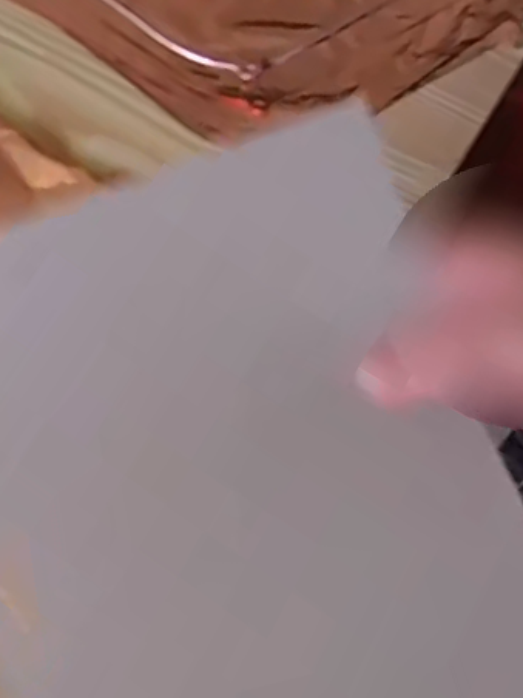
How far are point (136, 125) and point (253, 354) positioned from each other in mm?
178

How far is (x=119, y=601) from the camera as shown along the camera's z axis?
298 mm

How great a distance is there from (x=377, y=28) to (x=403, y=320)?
0.230 meters

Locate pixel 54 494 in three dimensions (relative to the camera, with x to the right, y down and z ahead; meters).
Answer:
(-0.070, 0.047, 0.303)

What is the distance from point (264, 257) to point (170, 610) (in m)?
0.119

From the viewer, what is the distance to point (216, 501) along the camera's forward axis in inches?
12.39

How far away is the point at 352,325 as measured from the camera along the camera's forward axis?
0.315 metres

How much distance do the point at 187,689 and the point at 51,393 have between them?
100 mm

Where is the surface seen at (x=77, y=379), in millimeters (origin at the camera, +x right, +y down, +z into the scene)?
(-65, 10, 312)

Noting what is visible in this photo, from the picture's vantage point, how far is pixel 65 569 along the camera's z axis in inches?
11.66

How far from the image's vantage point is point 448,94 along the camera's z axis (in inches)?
17.94

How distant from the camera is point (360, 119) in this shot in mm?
290

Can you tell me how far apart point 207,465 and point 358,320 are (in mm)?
73

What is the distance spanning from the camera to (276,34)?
457mm

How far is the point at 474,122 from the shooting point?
45.0 centimetres

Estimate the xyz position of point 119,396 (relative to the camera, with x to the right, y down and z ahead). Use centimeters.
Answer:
(-5.1, 1.5, 31.5)

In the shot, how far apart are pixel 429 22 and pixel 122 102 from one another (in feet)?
0.586

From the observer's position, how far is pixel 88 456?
0.309 meters
